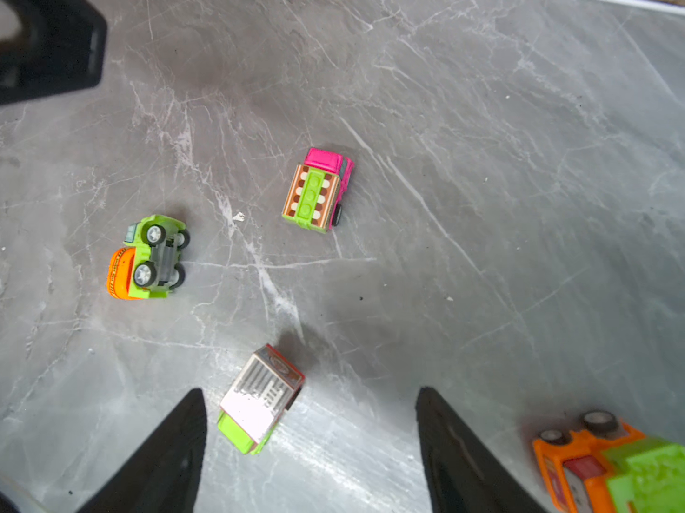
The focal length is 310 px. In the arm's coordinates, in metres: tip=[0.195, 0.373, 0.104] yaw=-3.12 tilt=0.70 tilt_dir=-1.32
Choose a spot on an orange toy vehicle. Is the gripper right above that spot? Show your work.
Orange toy vehicle: at (611, 469)
Going straight down, the gripper lands at: (336, 352)
Error right in the picture: about 0.116 m
Error up in the picture: about -0.036 m
Picture right, in the arm's axes = (cos(yaw), sin(yaw)) = (cos(-3.12), sin(-3.12)) = (-1.000, -0.022)
Picture up, in the arm's axes = (-sin(yaw), cos(yaw)) = (0.022, -1.000)
Move = error right * picture right + error up * picture up = 0.116 * (-1.000, -0.022) + (-0.036) * (0.022, -1.000) = (-0.117, 0.033) m
Target = tip + move = (0.195, 0.373) + (-0.117, 0.033) = (0.078, 0.406) m
Distance to move = sqrt((-0.117)^2 + 0.033^2) = 0.122 m
Lined up (within 0.02 m)? 0.122 >= 0.02, so no
